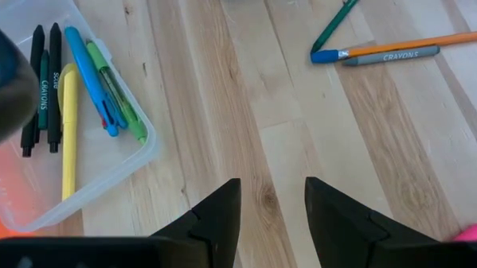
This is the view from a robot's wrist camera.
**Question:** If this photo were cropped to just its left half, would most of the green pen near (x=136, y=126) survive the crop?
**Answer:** yes

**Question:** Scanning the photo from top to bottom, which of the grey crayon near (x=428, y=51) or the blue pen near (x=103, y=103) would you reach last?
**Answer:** the blue pen

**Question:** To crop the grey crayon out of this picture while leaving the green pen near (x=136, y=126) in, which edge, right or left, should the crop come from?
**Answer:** right

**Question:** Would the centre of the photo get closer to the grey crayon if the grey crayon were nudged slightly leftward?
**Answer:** yes

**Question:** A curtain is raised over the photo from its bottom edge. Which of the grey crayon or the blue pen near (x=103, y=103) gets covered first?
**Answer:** the blue pen

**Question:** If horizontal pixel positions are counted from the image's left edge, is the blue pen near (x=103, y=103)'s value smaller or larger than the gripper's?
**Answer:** smaller

